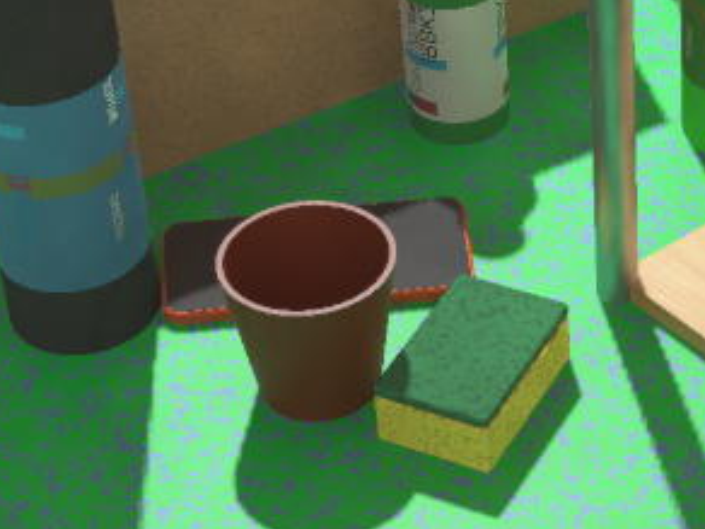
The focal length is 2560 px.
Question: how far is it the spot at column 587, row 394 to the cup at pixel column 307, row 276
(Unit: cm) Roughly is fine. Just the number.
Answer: 14

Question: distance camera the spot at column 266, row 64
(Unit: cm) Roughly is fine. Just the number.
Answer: 136

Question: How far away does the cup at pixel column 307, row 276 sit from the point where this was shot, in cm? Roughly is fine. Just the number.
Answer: 122

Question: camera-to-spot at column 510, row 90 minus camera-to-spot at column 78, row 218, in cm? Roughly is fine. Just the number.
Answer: 19

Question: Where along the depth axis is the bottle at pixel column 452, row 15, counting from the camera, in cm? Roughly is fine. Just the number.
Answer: 131

